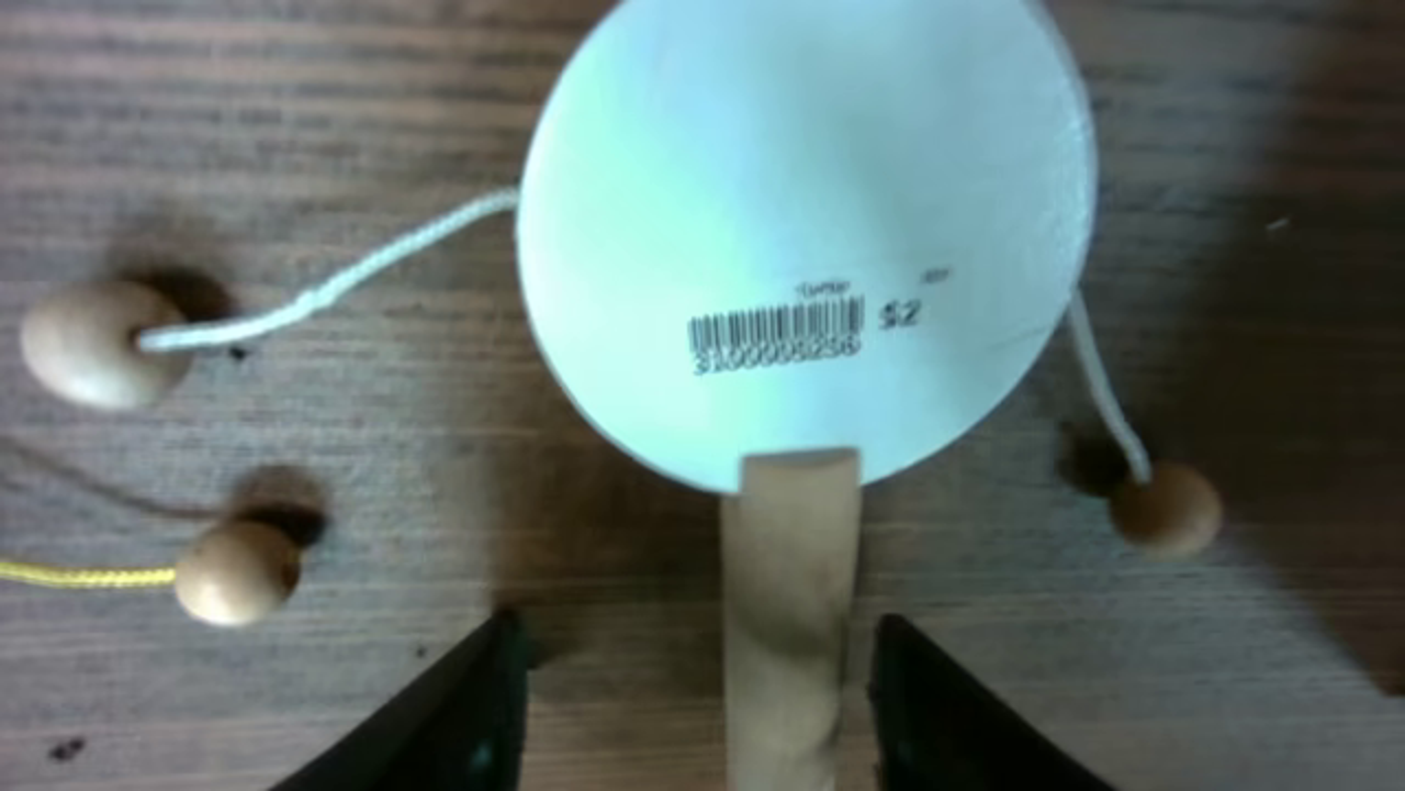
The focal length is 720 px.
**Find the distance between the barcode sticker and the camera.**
0.070 m.

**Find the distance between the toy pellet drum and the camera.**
0.063 m.

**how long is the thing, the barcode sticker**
0.017 m.

